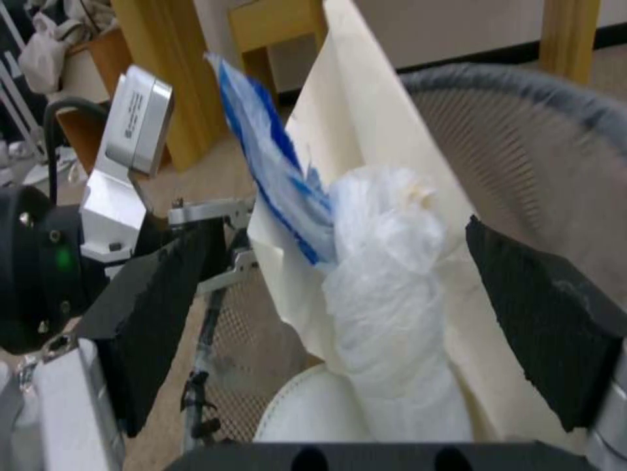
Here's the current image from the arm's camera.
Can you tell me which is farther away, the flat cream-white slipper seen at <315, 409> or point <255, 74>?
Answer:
point <255, 74>
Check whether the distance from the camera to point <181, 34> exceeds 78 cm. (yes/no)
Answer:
yes
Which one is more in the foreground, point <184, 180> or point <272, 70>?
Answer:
point <184, 180>
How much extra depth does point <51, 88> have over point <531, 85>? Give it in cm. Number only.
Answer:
112
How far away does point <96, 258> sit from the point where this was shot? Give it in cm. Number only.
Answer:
16
